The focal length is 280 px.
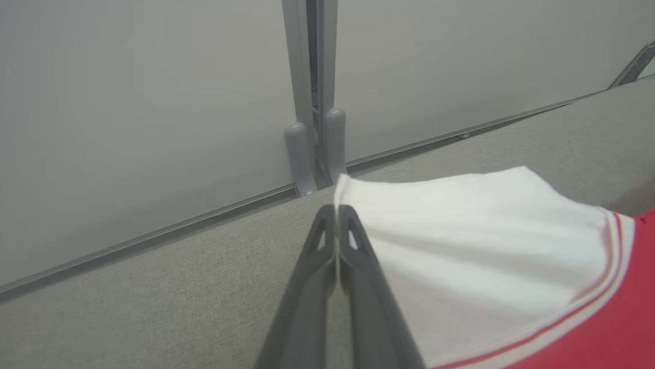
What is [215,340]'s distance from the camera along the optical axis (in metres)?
0.176

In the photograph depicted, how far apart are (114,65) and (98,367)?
276mm

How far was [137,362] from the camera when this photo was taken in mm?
168

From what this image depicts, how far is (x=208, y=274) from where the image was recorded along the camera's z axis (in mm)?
209

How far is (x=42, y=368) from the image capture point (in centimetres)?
16.5

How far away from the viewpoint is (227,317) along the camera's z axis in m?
0.185

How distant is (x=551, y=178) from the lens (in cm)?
27.0

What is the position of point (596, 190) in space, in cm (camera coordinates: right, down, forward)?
(27.2, 0.5, 25.9)

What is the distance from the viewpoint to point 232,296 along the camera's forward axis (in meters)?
0.195

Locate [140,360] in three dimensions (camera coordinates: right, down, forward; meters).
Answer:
(-0.115, 0.108, 0.169)

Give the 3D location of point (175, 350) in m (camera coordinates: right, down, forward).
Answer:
(-0.095, 0.104, 0.172)

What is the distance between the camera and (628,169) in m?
0.281

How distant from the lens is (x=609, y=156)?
295 millimetres

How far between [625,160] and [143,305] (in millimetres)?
497

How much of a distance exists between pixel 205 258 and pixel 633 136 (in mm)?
518
